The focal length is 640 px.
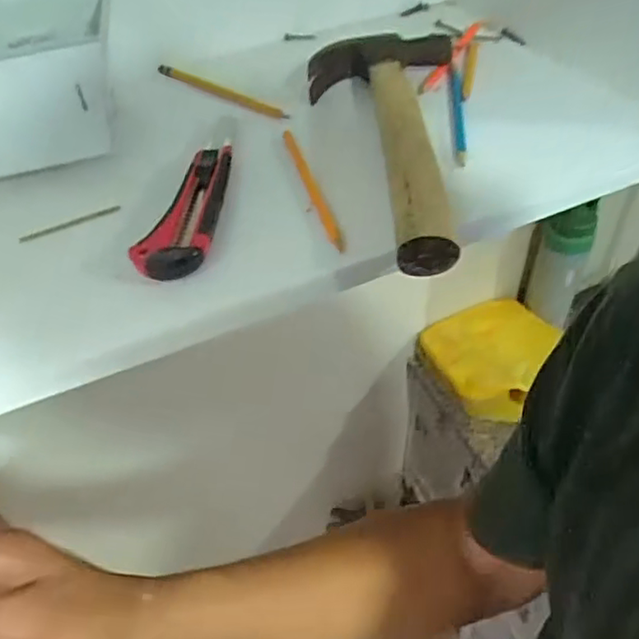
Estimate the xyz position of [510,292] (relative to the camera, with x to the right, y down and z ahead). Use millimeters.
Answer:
(327, -46, 1107)

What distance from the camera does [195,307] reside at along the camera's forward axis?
38.3 cm

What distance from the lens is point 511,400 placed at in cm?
96.1

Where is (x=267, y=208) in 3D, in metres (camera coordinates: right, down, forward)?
(-0.036, -0.076, 0.440)

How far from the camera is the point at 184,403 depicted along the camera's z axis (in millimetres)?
1034

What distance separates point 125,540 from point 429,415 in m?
0.605

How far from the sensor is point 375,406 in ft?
4.146

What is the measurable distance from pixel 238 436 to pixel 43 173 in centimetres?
75.9

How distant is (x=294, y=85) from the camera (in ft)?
1.910

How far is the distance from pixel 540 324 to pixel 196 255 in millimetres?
829

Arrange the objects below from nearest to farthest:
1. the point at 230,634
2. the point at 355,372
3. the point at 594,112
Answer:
the point at 230,634
the point at 594,112
the point at 355,372

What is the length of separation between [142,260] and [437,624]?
314 millimetres

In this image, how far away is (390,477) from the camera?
1403 millimetres

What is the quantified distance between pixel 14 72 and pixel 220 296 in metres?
0.205

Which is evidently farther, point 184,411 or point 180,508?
point 180,508

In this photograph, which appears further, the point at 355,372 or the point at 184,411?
the point at 355,372

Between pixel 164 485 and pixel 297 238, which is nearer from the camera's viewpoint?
pixel 297 238

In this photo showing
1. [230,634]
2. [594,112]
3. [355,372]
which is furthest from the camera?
[355,372]

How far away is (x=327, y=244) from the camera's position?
421 millimetres

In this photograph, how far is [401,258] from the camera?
14.94 inches

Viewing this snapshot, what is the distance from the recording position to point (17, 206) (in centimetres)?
45.0

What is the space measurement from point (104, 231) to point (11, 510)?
2.321ft

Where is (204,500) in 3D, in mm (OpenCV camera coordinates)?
(-214, 336, 1198)
